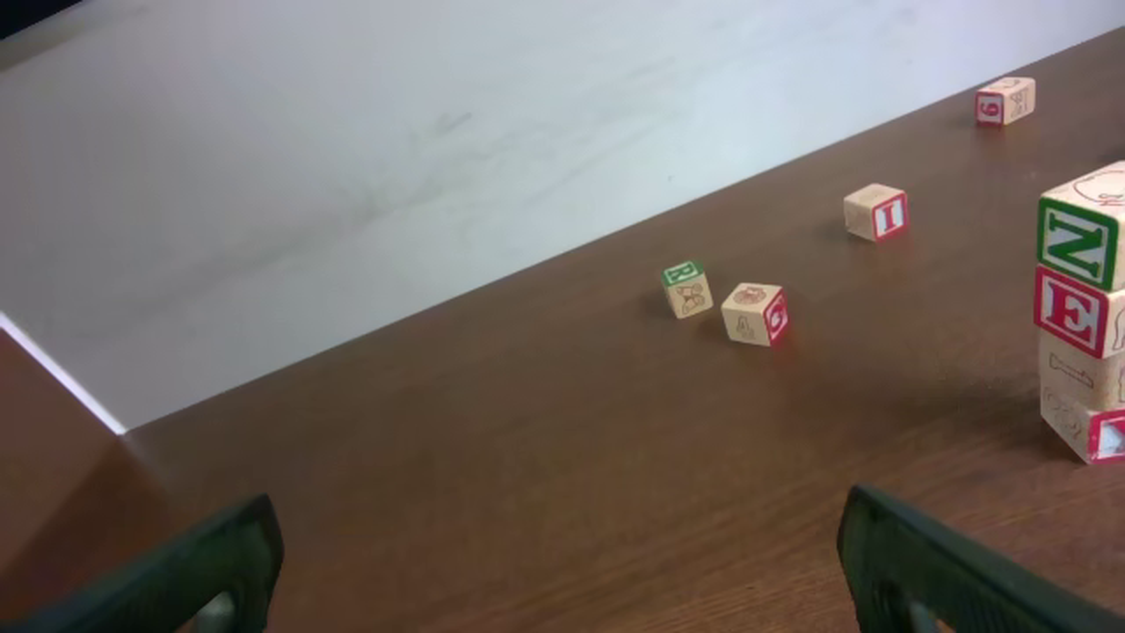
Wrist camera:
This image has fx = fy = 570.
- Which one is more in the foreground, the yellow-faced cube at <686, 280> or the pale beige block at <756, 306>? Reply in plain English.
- The nearer to the camera, of the yellow-faced cube at <686, 280> and the pale beige block at <756, 306>, is the pale beige block.
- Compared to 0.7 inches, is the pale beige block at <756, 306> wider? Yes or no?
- Yes.
